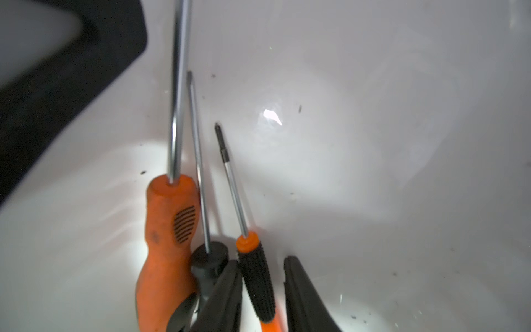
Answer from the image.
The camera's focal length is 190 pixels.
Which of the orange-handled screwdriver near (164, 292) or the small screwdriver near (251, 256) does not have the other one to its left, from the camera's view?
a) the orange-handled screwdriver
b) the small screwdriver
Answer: a
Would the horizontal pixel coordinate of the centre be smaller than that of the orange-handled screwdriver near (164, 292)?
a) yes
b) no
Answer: b
